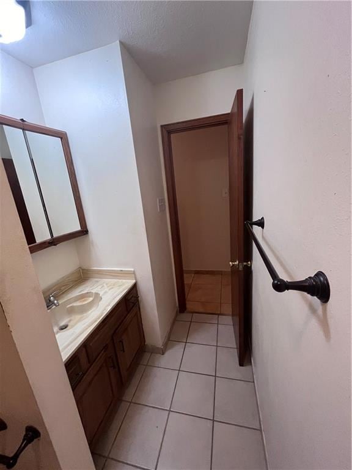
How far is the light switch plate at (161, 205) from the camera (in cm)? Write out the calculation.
Endpoints: (160, 198), (161, 211)
Actual span ≈ 14.1 cm
Span in pixels = √((161 - 160)² + (211 - 198)²) = 13 px
Focal length ≈ 180 px
Distance from the camera = focal length × actual span / span in pixels = 180 × 14.1 / 13 = 195.2 cm
